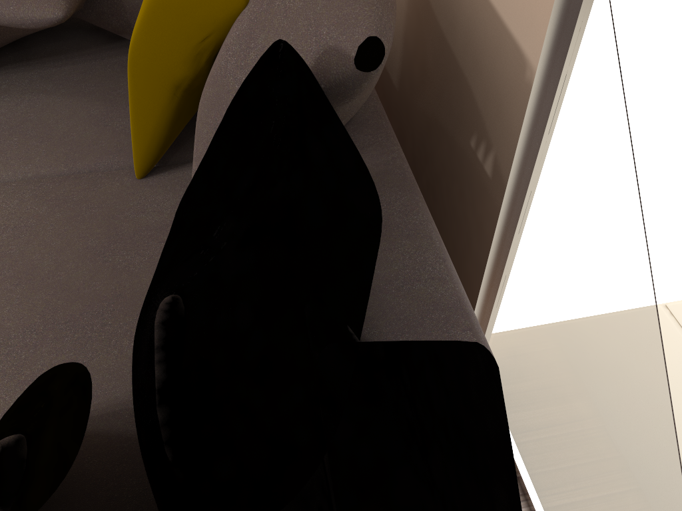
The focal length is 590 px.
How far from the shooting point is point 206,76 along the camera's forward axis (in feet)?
4.40

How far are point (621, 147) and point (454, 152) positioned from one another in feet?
2.07

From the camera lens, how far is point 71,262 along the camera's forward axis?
1.23 meters

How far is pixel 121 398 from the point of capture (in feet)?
3.36

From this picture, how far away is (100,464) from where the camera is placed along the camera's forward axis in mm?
948

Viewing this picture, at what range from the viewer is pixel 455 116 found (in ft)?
4.77

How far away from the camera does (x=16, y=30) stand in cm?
154

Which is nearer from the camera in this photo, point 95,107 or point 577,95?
point 577,95

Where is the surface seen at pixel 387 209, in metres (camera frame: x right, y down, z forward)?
(0.08, -0.08, 1.06)

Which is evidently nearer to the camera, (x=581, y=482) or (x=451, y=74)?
(x=581, y=482)

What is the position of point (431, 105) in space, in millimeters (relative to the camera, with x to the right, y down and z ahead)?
(249, -412, 1620)

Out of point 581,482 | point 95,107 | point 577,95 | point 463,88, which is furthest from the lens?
point 95,107

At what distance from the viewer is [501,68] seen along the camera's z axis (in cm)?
116

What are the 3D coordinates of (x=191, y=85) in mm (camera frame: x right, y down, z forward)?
(-338, -384, 1334)

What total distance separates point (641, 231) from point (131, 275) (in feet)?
3.09

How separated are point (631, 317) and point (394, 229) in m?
0.40

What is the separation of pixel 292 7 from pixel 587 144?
0.56m

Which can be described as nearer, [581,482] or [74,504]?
[74,504]

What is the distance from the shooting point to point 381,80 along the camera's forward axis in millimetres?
2147

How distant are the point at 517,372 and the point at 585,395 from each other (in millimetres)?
310

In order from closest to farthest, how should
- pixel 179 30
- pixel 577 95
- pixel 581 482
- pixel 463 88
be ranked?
1. pixel 577 95
2. pixel 581 482
3. pixel 179 30
4. pixel 463 88

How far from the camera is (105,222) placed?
133 cm

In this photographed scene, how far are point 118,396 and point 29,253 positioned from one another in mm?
428
